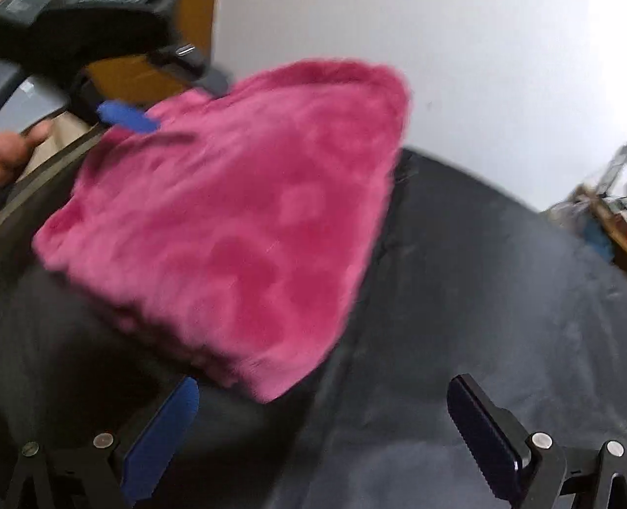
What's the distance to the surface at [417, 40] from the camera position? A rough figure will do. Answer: 1.00m
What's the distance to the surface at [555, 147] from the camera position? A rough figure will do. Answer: 1.03m
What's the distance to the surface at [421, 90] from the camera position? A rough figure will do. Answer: 1.15m
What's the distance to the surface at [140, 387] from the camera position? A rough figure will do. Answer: 0.14m
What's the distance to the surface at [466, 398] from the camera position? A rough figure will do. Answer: 0.08m
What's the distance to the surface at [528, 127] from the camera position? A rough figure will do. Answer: 1.04m
